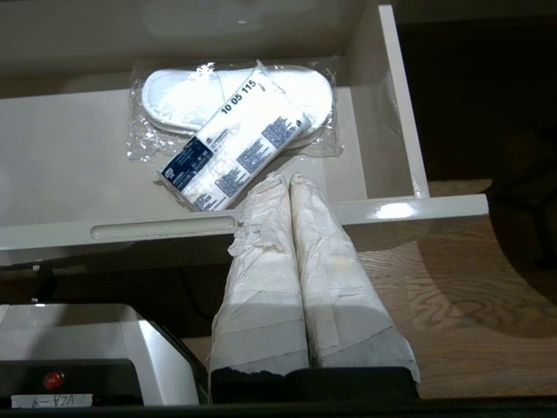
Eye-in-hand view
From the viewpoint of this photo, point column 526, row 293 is 93.3 centimeters away.
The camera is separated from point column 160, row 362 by 60.7 centimeters.
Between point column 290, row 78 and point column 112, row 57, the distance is 26.2 centimeters.
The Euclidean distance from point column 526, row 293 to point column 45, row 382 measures 104.0 centimeters.
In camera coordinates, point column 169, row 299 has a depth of 86.7 centimeters.
